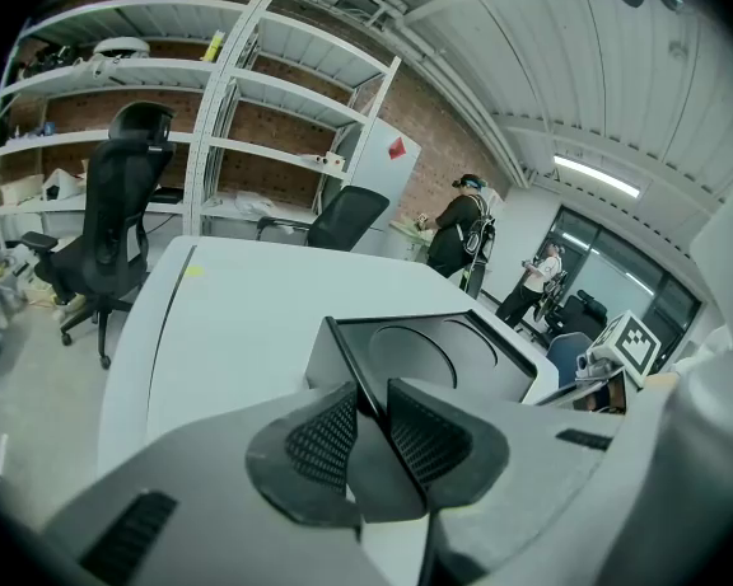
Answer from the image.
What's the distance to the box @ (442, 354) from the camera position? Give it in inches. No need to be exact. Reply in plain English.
The z-distance from the camera to the box @ (442, 354) is 7 inches.
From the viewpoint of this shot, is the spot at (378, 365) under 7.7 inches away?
yes
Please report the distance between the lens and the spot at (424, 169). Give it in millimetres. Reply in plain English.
The spot at (424, 169) is at a depth of 2327 millimetres.
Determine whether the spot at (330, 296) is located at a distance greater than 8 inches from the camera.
yes
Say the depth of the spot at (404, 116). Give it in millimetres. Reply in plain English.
Seen from the camera, the spot at (404, 116) lies at a depth of 1752 millimetres.
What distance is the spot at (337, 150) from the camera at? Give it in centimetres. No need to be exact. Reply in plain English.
Along the camera's viewing axis, the spot at (337, 150) is 157 centimetres out.
